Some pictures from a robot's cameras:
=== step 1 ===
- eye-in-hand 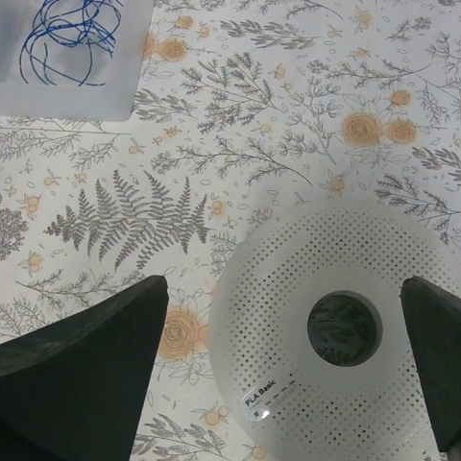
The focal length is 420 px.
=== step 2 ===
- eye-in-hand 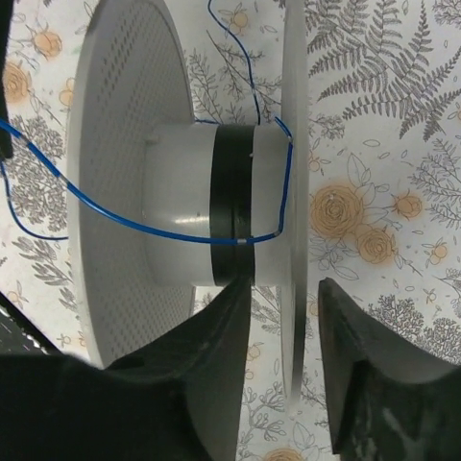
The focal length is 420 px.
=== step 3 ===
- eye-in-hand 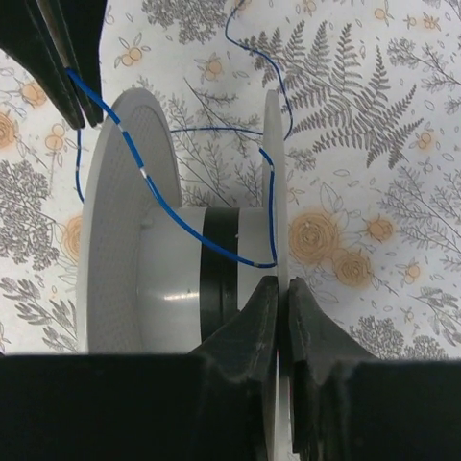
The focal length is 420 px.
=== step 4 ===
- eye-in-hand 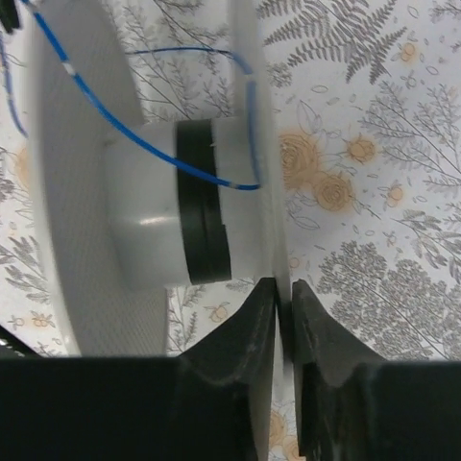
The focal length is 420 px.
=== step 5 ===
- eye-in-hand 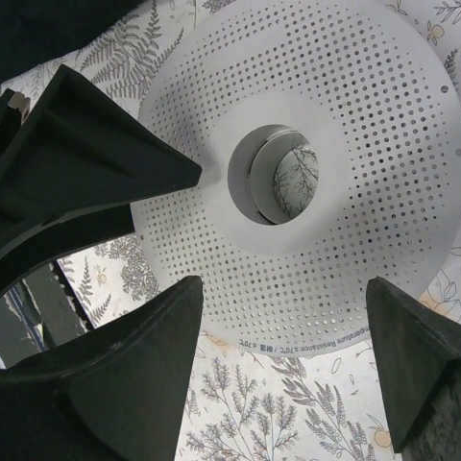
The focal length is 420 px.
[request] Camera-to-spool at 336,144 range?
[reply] around 211 mm
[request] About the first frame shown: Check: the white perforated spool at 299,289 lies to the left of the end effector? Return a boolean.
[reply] false
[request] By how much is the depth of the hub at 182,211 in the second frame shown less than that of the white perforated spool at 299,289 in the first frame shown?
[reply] 139 mm
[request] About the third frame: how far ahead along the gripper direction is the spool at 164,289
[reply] around 15 mm
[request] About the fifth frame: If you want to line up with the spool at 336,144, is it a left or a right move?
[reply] right
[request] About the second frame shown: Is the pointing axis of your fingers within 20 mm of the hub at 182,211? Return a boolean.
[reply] false
